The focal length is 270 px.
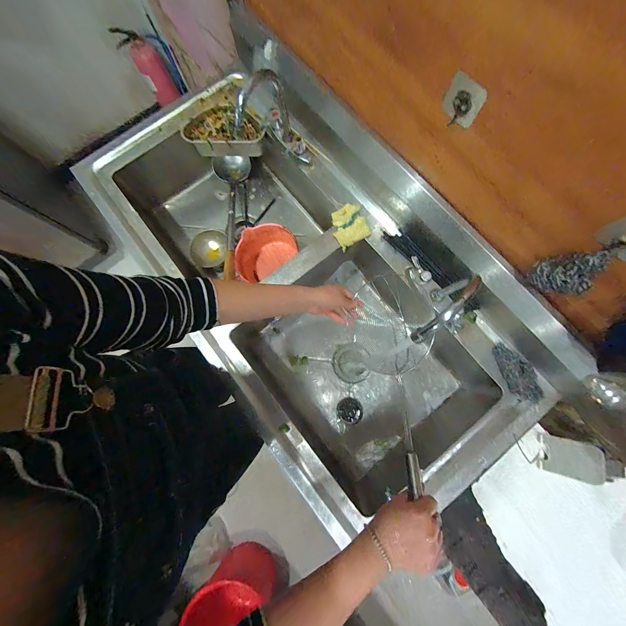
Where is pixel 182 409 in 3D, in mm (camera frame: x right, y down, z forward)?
(-266, 197, 540)

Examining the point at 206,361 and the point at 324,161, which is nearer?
the point at 206,361

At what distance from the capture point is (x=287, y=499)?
1.198 metres

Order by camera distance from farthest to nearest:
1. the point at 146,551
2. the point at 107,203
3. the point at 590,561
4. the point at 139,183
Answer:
the point at 139,183, the point at 107,203, the point at 590,561, the point at 146,551

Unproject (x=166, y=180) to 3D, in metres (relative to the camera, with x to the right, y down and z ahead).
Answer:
(-0.447, -0.405, 0.812)

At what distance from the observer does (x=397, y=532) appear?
0.362 m

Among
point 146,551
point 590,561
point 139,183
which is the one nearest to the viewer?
point 146,551

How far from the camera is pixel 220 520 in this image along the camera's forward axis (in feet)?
3.875

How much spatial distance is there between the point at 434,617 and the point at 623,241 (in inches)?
72.30

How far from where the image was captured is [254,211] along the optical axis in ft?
2.832

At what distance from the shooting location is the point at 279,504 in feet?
3.908

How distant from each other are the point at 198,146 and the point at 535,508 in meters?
1.149

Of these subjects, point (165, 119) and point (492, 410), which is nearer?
point (492, 410)

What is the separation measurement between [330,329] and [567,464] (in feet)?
1.857

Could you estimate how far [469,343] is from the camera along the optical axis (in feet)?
1.986

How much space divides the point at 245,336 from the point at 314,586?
1.792 feet

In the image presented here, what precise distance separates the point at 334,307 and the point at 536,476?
20.64 inches

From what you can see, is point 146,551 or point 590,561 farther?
point 590,561

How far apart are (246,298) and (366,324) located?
0.418 metres

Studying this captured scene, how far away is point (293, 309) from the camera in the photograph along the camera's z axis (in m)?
0.501

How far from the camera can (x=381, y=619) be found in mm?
1170

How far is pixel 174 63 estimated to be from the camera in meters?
1.243

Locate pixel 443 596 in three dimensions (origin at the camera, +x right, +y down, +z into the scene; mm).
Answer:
(642, 1399, 1311)
